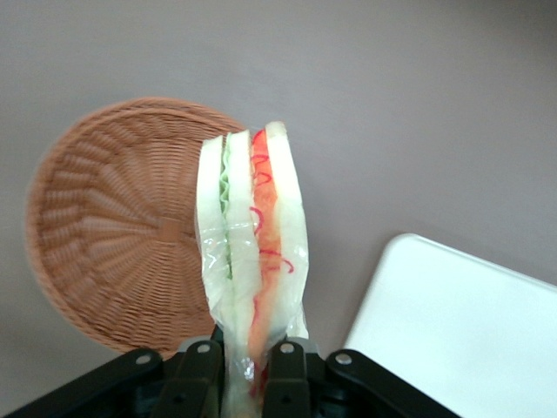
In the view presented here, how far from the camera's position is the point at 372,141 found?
41.9 cm

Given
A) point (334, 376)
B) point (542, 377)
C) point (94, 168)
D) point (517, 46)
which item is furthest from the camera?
point (542, 377)

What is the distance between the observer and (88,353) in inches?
17.24

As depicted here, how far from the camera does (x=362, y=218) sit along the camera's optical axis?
433 millimetres

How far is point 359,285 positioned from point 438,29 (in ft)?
1.085

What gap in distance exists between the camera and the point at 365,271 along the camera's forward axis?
17.50 inches

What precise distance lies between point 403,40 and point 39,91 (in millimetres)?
432

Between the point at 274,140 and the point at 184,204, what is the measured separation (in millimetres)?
266

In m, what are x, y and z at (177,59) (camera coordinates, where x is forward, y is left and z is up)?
(0.391, 0.121, 0.179)

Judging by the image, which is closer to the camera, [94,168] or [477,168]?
[94,168]

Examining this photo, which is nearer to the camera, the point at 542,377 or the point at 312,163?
the point at 312,163

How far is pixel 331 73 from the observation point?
404 mm

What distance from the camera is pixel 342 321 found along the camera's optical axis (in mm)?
453

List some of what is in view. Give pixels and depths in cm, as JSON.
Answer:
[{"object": "cream-white tray", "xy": [462, 331], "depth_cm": 46.3}, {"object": "reddish-brown wicker basket", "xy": [112, 227], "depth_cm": 40.4}, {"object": "sandwich", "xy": [251, 260], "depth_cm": 13.4}]

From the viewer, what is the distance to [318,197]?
42.6 centimetres

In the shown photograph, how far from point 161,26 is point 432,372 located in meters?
0.566

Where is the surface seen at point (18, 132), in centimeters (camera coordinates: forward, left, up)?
(39.3, 30.7, 9.5)

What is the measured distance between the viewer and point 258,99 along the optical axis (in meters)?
0.403
